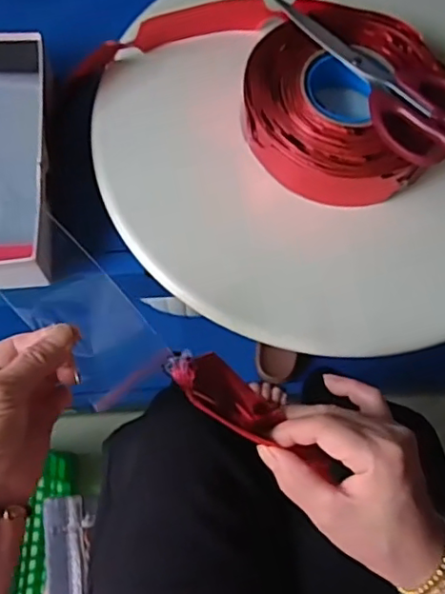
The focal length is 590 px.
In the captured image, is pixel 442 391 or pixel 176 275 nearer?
pixel 176 275

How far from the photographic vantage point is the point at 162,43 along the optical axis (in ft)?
1.748

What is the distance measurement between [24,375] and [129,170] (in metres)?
0.225

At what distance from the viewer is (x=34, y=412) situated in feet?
1.130

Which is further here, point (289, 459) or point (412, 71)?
point (412, 71)

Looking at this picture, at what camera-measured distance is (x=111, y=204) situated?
1.588 feet

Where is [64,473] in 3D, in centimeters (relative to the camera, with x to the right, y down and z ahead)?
(-26.5, 29.7, 97.3)

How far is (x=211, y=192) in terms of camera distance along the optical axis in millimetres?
496

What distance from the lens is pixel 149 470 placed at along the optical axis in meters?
0.513

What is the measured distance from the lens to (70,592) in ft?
1.728

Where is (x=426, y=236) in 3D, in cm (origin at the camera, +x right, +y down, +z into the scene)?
(17.0, -5.0, 49.0)

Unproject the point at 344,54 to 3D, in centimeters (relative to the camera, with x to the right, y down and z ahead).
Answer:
(10.0, -19.8, 48.4)

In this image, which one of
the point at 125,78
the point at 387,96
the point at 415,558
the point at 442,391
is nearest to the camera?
the point at 415,558

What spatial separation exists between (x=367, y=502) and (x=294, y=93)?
319 mm

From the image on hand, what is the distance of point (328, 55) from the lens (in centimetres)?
48.7

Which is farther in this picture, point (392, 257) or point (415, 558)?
point (392, 257)

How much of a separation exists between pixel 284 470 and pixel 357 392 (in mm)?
74

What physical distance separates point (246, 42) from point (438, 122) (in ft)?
0.601

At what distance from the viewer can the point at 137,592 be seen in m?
0.465

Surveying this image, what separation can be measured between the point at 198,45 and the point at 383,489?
408 mm

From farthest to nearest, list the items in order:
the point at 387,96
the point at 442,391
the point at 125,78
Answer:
1. the point at 442,391
2. the point at 125,78
3. the point at 387,96

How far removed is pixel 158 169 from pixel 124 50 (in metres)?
0.120

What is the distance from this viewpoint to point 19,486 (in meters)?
0.320
